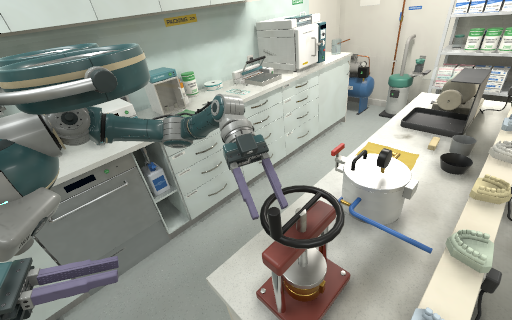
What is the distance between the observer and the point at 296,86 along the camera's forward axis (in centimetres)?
238.9

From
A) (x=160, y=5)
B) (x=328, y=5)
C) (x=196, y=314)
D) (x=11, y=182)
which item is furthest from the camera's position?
(x=328, y=5)

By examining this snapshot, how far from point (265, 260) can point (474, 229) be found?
0.42 m

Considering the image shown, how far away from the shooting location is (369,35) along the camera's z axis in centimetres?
336.3

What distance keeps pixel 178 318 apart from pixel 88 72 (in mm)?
1565

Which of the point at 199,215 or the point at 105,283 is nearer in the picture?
the point at 105,283

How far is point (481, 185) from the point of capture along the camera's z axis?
1.831 ft

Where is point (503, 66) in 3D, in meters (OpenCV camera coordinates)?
(2.469, -0.933, 2.439)

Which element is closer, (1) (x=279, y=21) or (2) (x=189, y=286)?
(2) (x=189, y=286)

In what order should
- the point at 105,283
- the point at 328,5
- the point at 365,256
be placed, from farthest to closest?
the point at 328,5 → the point at 365,256 → the point at 105,283

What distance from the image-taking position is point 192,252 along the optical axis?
186.8cm

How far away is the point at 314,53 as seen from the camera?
248.5 cm

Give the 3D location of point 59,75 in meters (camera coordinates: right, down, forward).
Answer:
(-0.294, -0.127, 0.366)

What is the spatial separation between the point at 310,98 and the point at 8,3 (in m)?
2.29

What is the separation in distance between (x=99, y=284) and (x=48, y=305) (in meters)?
1.63

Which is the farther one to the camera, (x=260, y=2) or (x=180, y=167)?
(x=260, y=2)

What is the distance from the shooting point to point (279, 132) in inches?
96.23

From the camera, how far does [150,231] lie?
72.10 inches

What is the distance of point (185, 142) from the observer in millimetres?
653

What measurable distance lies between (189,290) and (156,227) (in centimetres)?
53.0

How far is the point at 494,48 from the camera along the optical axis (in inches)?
90.59

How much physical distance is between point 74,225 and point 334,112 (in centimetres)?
281.1

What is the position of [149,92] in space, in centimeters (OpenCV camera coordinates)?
(-79.6, -50.4, 182.7)
